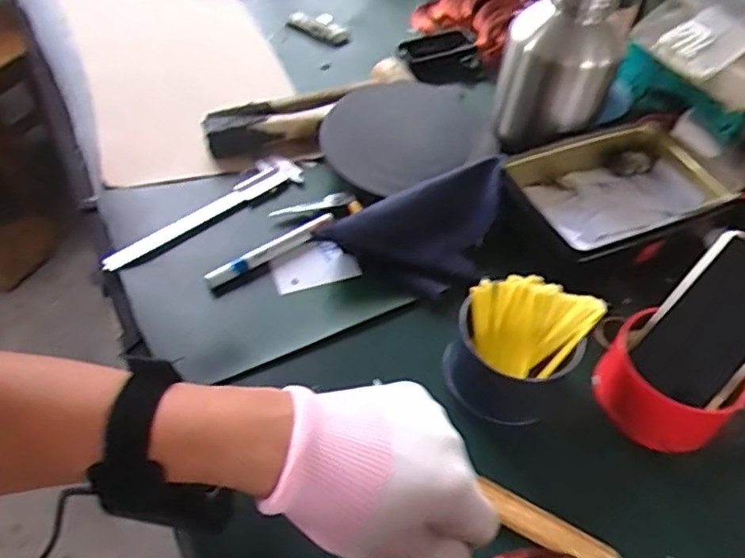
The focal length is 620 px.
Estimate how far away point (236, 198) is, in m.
0.626
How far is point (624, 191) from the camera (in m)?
0.627
